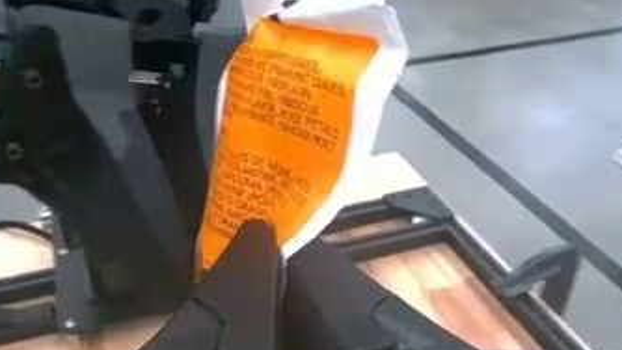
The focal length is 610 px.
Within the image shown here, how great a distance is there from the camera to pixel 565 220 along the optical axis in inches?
85.85

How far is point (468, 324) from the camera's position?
617mm

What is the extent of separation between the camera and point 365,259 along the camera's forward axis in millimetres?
681

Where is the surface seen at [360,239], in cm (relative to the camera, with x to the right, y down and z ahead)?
(5.1, 7.0, 68.9)

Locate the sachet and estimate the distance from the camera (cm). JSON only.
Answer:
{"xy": [295, 112], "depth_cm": 10.9}

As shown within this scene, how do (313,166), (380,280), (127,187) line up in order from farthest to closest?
(380,280), (127,187), (313,166)

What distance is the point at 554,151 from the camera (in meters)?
2.553

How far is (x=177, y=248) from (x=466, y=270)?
57.7 centimetres

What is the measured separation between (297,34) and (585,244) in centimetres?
216.6

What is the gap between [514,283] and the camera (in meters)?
0.628

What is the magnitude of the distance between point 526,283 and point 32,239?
53.2cm

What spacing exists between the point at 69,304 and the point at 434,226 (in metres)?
0.403

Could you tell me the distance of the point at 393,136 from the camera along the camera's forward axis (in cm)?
261.2

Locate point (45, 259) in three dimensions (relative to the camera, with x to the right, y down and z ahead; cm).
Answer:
(-29.4, 9.5, 63.8)

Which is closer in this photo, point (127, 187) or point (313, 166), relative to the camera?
point (313, 166)

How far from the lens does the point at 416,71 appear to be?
10.311 feet

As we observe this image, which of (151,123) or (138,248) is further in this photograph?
(151,123)

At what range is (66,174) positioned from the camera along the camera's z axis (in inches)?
6.41
